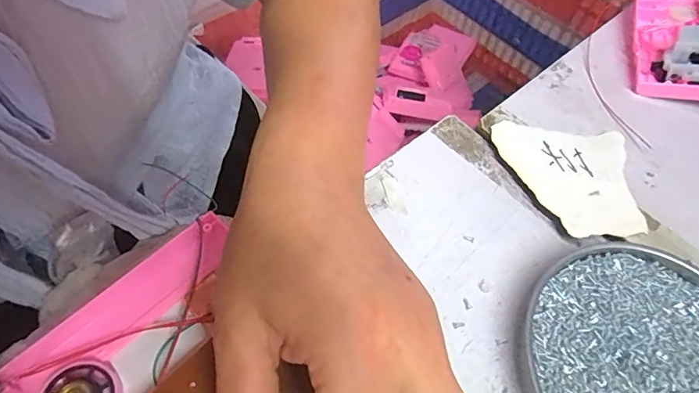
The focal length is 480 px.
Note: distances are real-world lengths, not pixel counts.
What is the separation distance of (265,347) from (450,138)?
0.743 feet

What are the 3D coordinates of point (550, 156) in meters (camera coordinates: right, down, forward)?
(0.142, -0.028, 0.333)

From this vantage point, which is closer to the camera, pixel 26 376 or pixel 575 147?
pixel 26 376

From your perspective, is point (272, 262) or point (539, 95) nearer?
point (272, 262)

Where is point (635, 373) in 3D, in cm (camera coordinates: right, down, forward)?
(15.2, 9.3, 25.7)

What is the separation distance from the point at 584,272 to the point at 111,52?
0.274 meters

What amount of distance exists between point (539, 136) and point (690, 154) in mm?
114

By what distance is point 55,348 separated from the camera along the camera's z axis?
0.694 feet

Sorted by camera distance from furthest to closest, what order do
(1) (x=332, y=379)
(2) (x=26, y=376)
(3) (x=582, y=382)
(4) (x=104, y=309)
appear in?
1. (3) (x=582, y=382)
2. (4) (x=104, y=309)
3. (2) (x=26, y=376)
4. (1) (x=332, y=379)

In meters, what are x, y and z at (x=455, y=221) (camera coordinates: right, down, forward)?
(0.069, 0.016, 0.310)

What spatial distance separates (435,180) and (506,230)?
0.187 feet

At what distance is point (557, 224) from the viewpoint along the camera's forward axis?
1.008 feet

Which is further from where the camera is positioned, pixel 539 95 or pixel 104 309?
pixel 539 95

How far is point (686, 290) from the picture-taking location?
27.7cm

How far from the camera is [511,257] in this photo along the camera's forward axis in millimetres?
298

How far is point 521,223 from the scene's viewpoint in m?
0.314

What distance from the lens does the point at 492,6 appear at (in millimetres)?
1205

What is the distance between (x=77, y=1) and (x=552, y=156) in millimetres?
296

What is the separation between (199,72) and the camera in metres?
0.390

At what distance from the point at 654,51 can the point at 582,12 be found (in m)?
0.753

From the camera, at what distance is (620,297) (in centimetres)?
27.4

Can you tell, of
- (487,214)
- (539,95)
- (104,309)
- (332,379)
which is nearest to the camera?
(332,379)

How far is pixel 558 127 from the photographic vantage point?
0.348m
